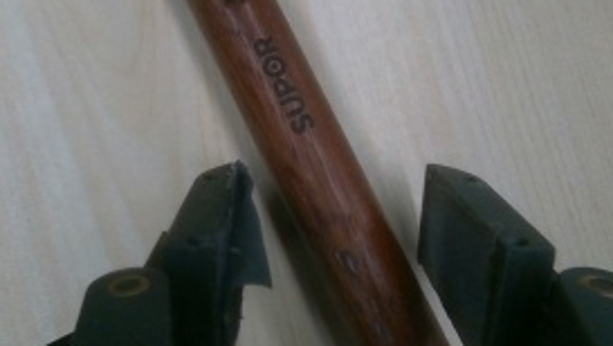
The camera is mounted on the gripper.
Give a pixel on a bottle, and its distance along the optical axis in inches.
no bottle in view

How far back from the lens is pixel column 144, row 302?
2.4 inches

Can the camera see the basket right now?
no

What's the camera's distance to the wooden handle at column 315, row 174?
3.9 inches

